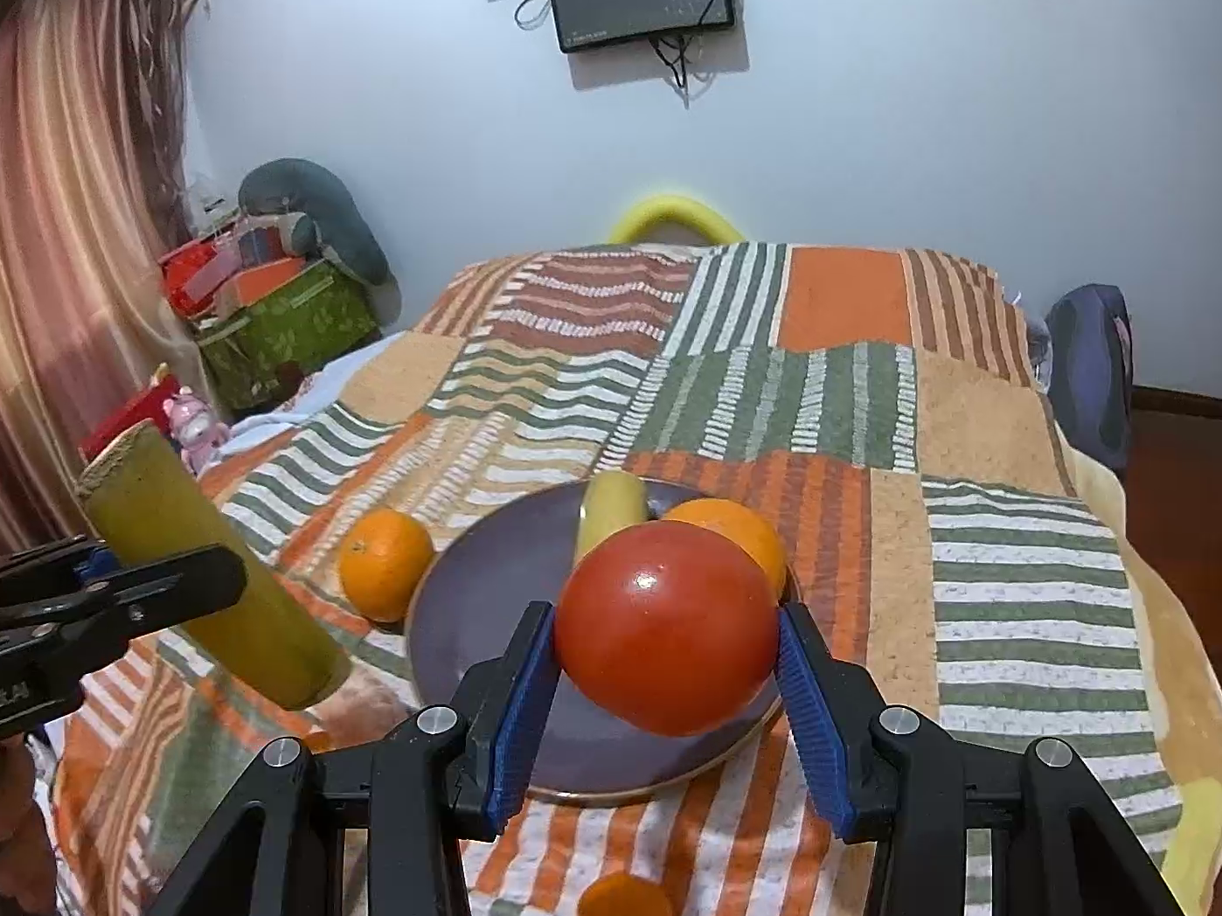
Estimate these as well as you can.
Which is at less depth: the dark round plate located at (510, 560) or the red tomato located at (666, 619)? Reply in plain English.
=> The closer one is the red tomato.
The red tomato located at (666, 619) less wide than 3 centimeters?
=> Nope.
